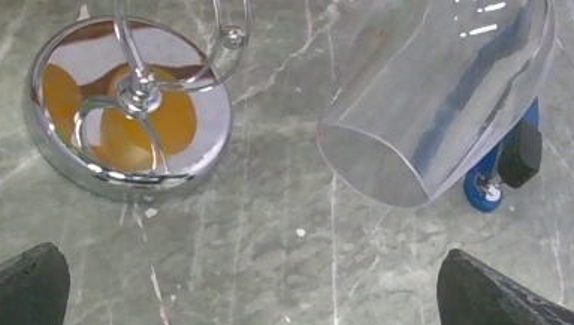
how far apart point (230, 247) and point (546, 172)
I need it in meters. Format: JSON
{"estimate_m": 0.349}
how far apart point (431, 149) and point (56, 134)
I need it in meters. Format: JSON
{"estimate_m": 0.273}
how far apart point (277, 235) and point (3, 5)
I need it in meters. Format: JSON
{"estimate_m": 0.257}
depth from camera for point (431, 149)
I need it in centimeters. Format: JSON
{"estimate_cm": 22.6}
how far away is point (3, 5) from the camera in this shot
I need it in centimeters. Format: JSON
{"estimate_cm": 46.3}
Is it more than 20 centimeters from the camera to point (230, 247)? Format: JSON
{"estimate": true}
